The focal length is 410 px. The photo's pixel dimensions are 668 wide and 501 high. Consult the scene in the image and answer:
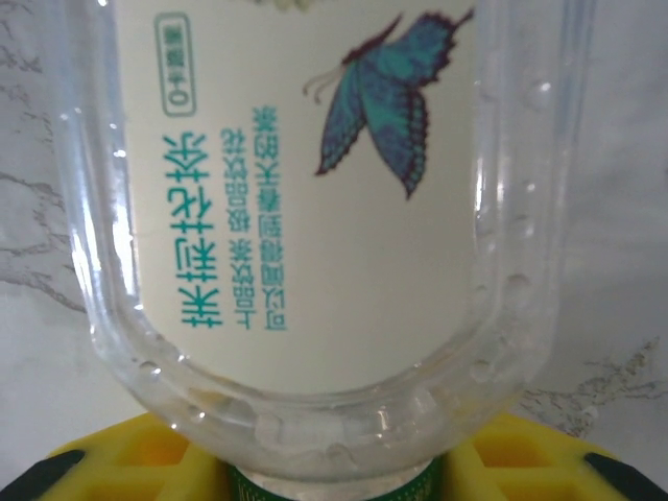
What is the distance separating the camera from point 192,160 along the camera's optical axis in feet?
0.152

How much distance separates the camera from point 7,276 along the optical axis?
0.317 feet

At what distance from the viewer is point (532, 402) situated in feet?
0.328

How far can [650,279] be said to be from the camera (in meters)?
0.096

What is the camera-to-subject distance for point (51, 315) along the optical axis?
9.8cm

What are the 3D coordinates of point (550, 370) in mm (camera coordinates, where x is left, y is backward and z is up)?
(-53, -99, -28)

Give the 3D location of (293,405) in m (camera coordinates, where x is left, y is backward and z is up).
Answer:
(0.005, -0.053, -0.020)

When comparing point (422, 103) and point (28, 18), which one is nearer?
point (422, 103)

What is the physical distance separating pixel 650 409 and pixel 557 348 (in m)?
0.029

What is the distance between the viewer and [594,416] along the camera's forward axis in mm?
100

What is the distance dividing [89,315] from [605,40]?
0.431 ft

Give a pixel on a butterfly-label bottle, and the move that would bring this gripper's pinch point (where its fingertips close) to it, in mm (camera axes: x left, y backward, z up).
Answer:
(314, 209), offset (3, 47, 41)

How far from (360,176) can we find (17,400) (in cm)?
10.8

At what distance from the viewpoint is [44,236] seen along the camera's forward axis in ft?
0.312

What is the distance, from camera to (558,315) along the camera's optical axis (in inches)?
3.81

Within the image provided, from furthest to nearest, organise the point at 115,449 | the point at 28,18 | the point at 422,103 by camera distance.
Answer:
1. the point at 28,18
2. the point at 115,449
3. the point at 422,103

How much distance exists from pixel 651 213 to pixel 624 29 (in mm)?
41

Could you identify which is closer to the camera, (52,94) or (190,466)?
(190,466)
